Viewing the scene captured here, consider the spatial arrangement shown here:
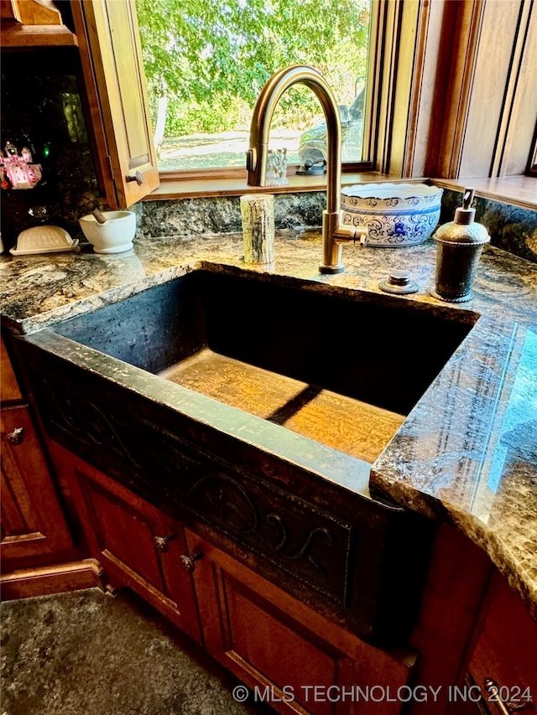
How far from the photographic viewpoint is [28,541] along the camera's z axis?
120cm

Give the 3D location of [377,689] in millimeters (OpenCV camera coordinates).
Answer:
(162, 491, 643)

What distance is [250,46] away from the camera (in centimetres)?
133

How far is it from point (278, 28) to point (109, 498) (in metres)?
1.41

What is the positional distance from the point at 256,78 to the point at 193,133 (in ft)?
0.85

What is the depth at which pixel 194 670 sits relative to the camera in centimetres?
113

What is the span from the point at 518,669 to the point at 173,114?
5.09 ft

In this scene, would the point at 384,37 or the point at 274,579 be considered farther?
the point at 384,37

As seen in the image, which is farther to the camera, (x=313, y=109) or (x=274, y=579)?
(x=313, y=109)

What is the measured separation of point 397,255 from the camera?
112 centimetres

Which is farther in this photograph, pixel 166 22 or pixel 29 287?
pixel 166 22

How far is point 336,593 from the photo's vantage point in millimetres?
571

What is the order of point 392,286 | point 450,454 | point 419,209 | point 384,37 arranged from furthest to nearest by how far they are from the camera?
1. point 384,37
2. point 419,209
3. point 392,286
4. point 450,454

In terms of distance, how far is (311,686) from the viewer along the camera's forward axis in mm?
785

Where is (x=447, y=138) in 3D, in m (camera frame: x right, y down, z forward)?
(0.53, -0.64, 1.28)

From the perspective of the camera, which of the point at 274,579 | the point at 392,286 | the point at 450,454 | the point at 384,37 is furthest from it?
the point at 384,37

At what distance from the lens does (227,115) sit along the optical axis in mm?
1407

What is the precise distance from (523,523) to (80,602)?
4.34 ft

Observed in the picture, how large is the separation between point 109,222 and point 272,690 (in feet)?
3.81

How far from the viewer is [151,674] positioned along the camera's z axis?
3.67ft

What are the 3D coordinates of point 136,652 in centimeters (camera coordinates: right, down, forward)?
(-35, 79, 117)

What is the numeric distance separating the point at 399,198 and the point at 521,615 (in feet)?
2.93

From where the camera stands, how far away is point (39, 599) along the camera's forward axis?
4.29 feet
